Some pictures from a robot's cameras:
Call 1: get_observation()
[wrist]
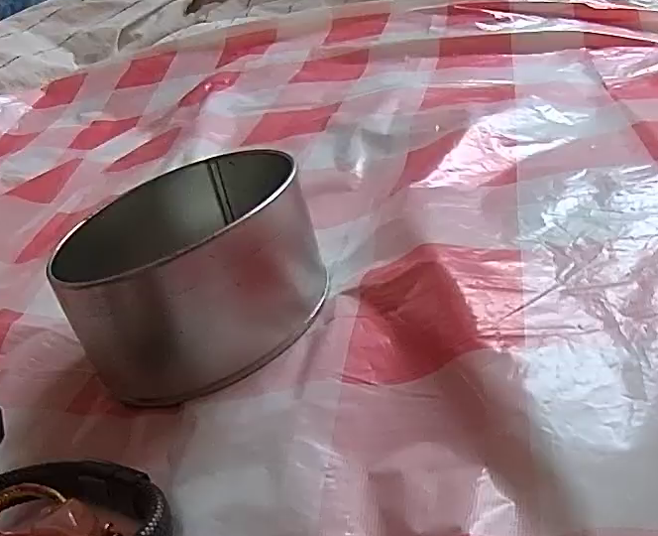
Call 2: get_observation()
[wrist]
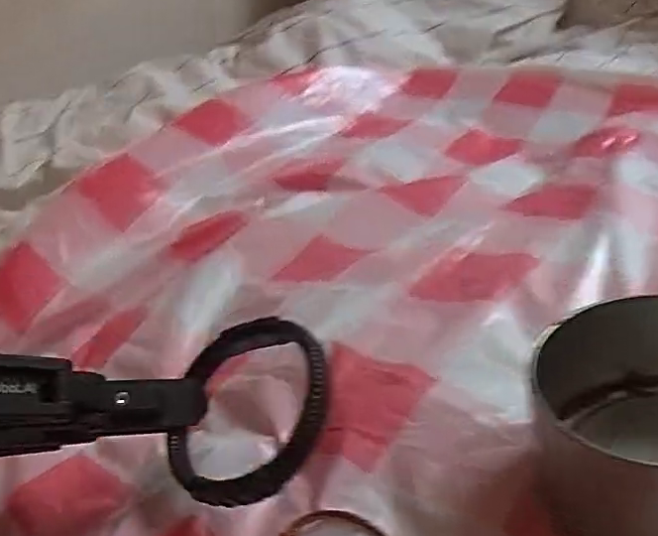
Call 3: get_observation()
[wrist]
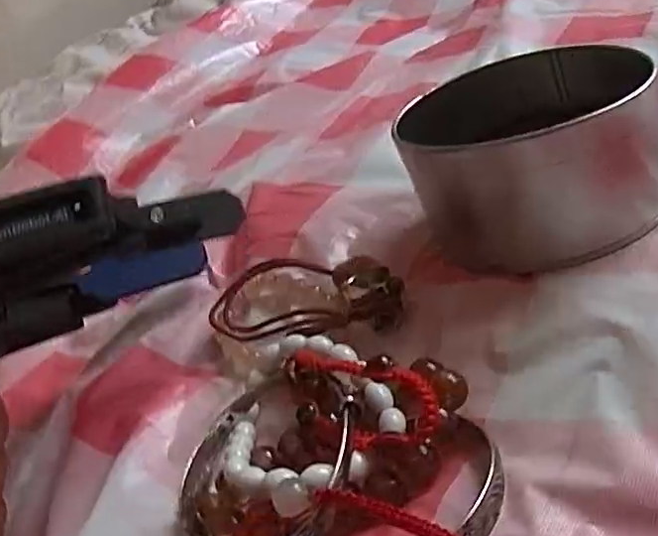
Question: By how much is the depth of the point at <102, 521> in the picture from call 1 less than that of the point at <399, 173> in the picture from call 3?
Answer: 137mm.

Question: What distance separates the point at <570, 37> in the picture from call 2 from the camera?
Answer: About 765mm.

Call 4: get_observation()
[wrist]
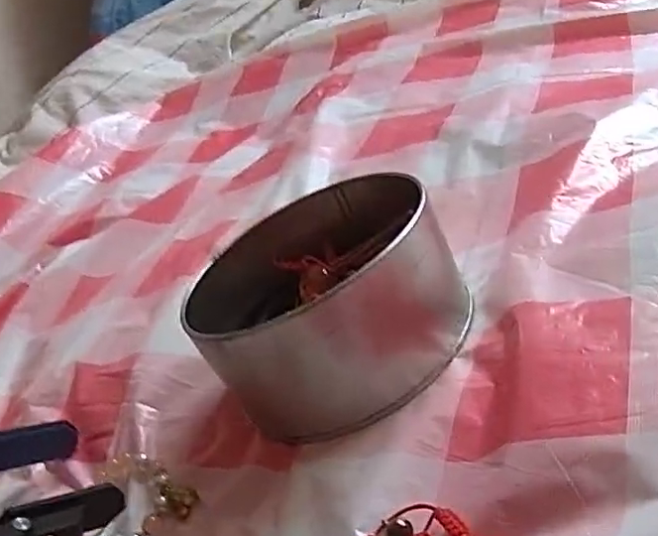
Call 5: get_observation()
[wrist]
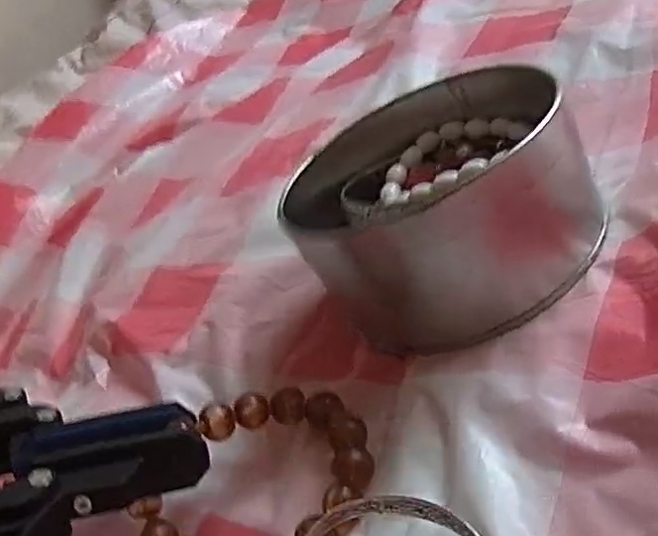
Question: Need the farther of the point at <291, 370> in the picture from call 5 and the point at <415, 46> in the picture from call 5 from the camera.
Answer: The point at <415, 46> in the picture from call 5.

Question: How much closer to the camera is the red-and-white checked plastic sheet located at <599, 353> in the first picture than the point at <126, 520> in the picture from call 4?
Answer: 65mm.

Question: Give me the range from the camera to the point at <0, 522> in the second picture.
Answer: About 256mm.

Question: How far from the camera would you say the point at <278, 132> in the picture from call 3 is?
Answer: About 417mm.

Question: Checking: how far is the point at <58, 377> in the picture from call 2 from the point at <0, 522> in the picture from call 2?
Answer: About 140mm.

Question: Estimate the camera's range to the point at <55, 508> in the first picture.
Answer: About 148mm.

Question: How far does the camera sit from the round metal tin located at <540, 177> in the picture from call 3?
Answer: About 177mm.

